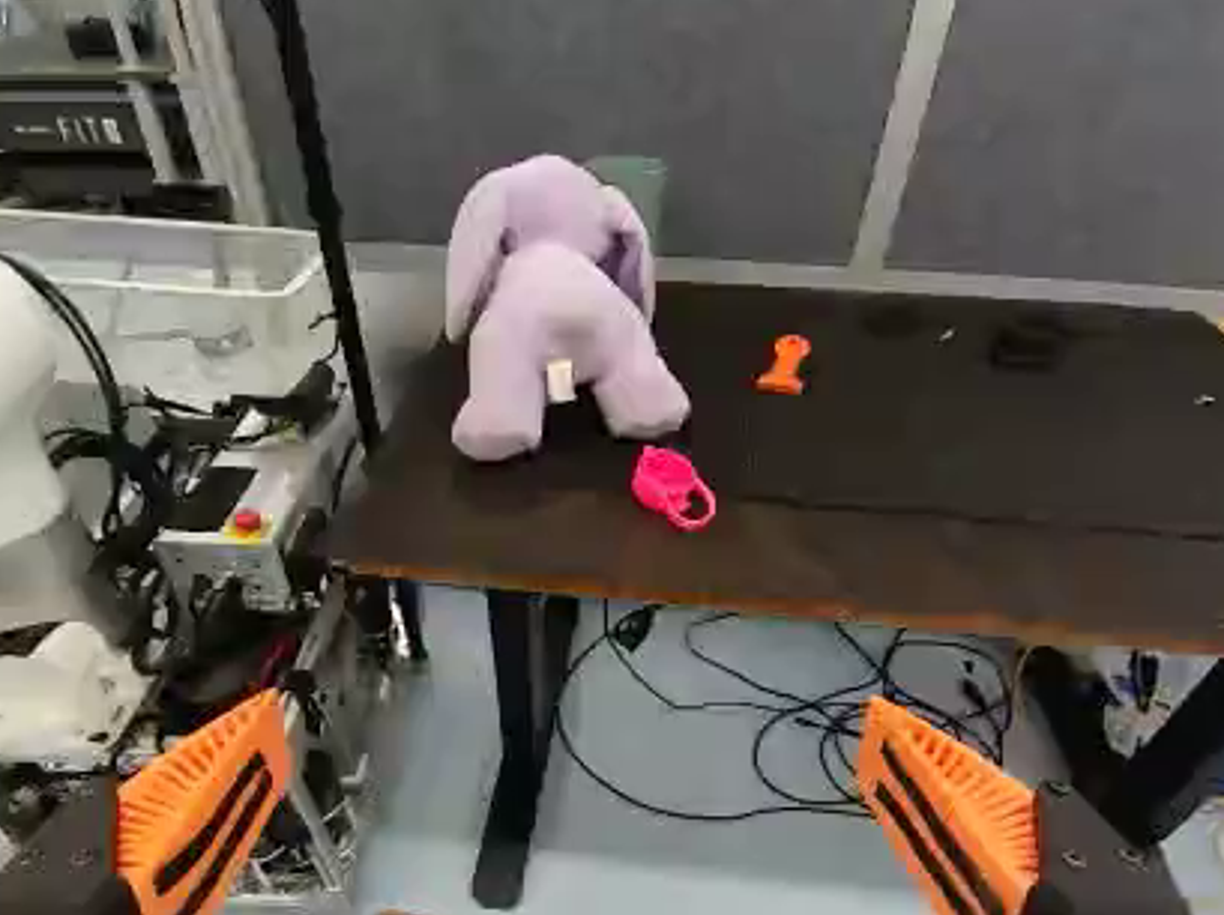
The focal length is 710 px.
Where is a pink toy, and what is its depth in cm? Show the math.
Location: (677, 491)
Edge pixels: (636, 463), (715, 513)
Size in the image = √((715 − 636)² + (513 − 463)²) = 93 px
Real size ≈ 7.6 cm
Distance = focal length × real size ÷ size in the image = 710 × 7.6 ÷ 93 = 58.0 cm
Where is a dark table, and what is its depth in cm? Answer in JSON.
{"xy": [935, 464], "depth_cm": 64.5}
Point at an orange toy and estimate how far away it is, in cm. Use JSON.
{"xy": [782, 366], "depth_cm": 76.2}
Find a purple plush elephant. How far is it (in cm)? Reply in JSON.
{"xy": [558, 315], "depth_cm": 59.6}
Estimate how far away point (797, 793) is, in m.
1.115
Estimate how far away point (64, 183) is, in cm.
284.7
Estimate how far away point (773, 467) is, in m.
0.632
